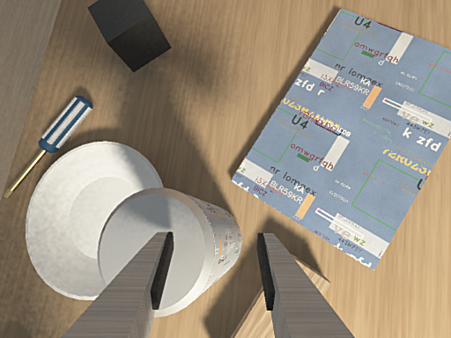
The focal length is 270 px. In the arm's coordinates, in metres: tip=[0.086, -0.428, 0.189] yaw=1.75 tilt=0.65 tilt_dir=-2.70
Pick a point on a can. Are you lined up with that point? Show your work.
Can: pixel (190, 242)
Where the gripper would land if lowered straight down: (245, 234)
Offset right in the picture ≈ -0.014 m
Offset up in the picture ≈ -0.002 m
Picture right, in the arm's axes = (cos(yaw), sin(yaw)) = (cos(1.75), sin(1.75)) = (-0.178, 0.984)
Picture up, in the arm's axes = (-sin(yaw), cos(yaw)) = (-0.984, -0.178)
Move = offset right × picture right + offset up × picture up = -0.014 × (-0.178, 0.984) + (-0.002) × (-0.984, -0.178) = (0.004, -0.013) m
Goal = tip + move = (0.086, -0.428) + (0.004, -0.013) = (0.090, -0.441) m
Length of the move = √(0.004² + (-0.013)²) = 0.014 m
Lined up (within 0.02 m)? 0.014 < 0.02, so yes
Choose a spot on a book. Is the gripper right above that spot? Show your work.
Book: pixel (354, 135)
Where the gripper would land if lowered straight down: (245, 234)
Offset right in the picture ≈ 0.099 m
Offset up in the picture ≈ 0.088 m
Picture right, in the arm's axes = (cos(yaw), sin(yaw)) = (cos(1.75), sin(1.75)) = (-0.178, 0.984)
Picture up, in the arm's axes = (-sin(yaw), cos(yaw)) = (-0.984, -0.178)
Move = offset right × picture right + offset up × picture up = 0.099 × (-0.178, 0.984) + 0.088 × (-0.984, -0.178) = (-0.104, 0.082) m
Goal = tip + move = (0.086, -0.428) + (-0.104, 0.082) = (-0.018, -0.346) m
Length of the move = √((-0.104)² + 0.082²) = 0.132 m
Lined up (within 0.02 m)? 0.132 ≥ 0.02, so no
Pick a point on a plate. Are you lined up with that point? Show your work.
Plate: pixel (81, 212)
Where the gripper would land if lowered straight down: (245, 234)
Offset right in the picture ≈ -0.169 m
Offset up in the picture ≈ 0.019 m
Picture right, in the arm's axes = (cos(yaw), sin(yaw)) = (cos(1.75), sin(1.75)) = (-0.178, 0.984)
Picture up, in the arm's axes = (-sin(yaw), cos(yaw)) = (-0.984, -0.178)
Move = offset right × picture right + offset up × picture up = -0.169 × (-0.178, 0.984) + 0.019 × (-0.984, -0.178) = (0.011, -0.170) m
Goal = tip + move = (0.086, -0.428) + (0.011, -0.170) = (0.097, -0.598) m
Length of the move = √(0.011² + (-0.170)²) = 0.170 m
Lined up (within 0.02 m)? 0.170 ≥ 0.02, so no
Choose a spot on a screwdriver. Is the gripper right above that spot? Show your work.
Screwdriver: pixel (56, 135)
Where the gripper would land if lowered straight down: (245, 234)
Offset right in the picture ≈ -0.198 m
Offset up in the picture ≈ 0.101 m
Picture right, in the arm's axes = (cos(yaw), sin(yaw)) = (cos(1.75), sin(1.75)) = (-0.178, 0.984)
Picture up, in the arm's axes = (-sin(yaw), cos(yaw)) = (-0.984, -0.178)
Move = offset right × picture right + offset up × picture up = -0.198 × (-0.178, 0.984) + 0.101 × (-0.984, -0.178) = (-0.064, -0.213) m
Goal = tip + move = (0.086, -0.428) + (-0.064, -0.213) = (0.022, -0.641) m
Length of the move = √((-0.064)² + (-0.213)²) = 0.222 m
Lined up (within 0.02 m)? 0.222 ≥ 0.02, so no
